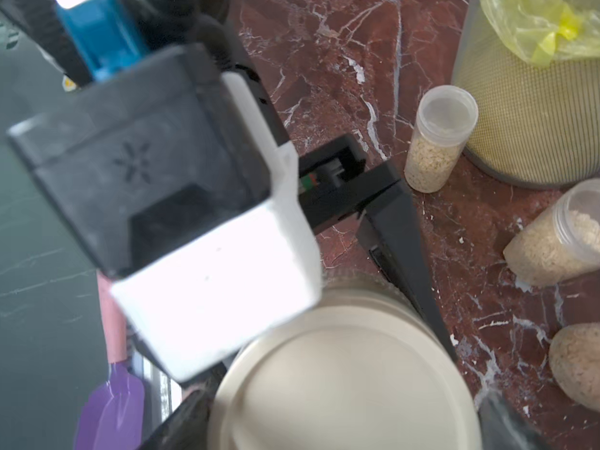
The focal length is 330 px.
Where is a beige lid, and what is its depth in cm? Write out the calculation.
Location: (342, 423)
Edges: (216, 398), (471, 398)
Span in pixels = 471 - 216 = 255 px
True span: about 7.3 cm
Depth = focal length * true span / span in pixels = 330 * 7.3 / 255 = 9.4 cm
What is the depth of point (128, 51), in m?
0.060
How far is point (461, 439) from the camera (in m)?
0.093
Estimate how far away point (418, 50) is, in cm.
48.1
